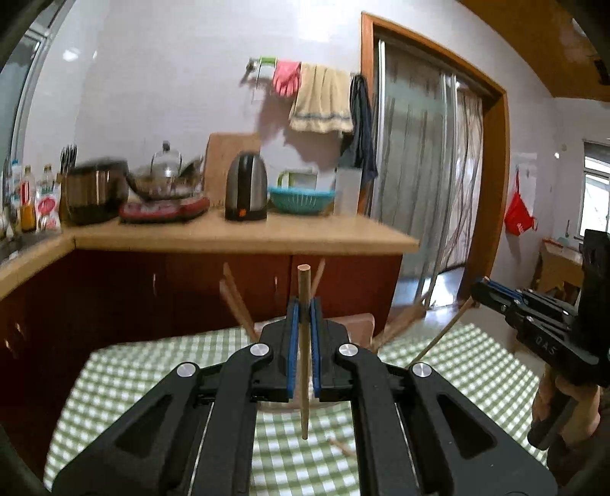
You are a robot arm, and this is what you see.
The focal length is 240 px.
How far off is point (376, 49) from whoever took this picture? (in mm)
Roughly 1054 mm.
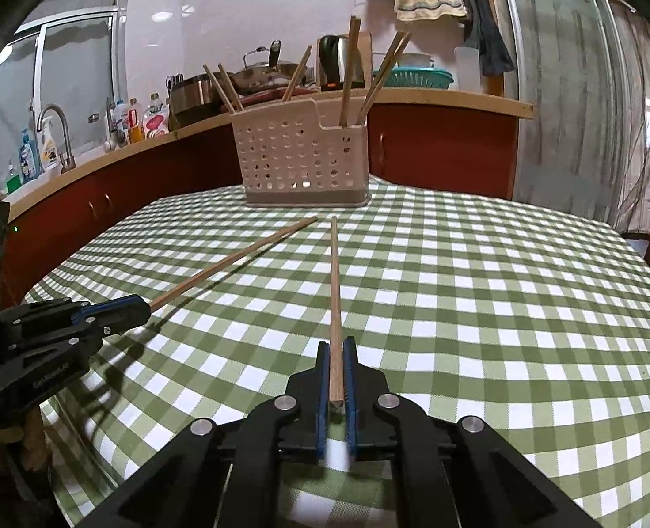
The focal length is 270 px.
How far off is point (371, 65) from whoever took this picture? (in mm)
Roughly 914 mm.
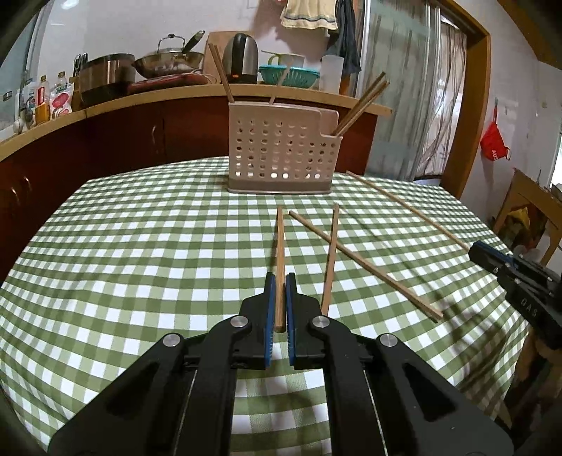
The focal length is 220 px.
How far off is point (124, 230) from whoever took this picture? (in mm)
Roughly 241 mm.
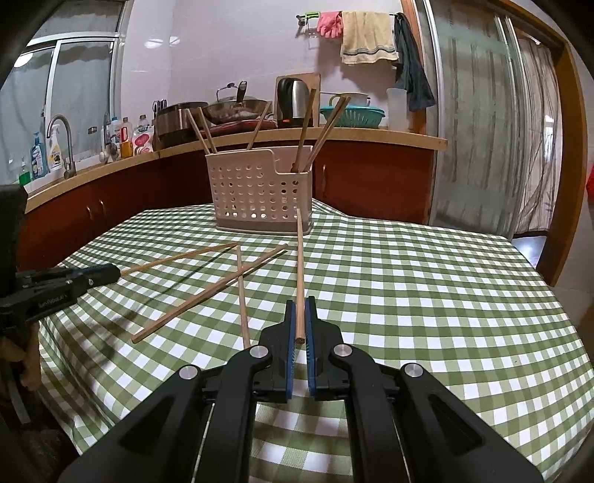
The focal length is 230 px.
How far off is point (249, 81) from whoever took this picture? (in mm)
Roughly 1077 mm.
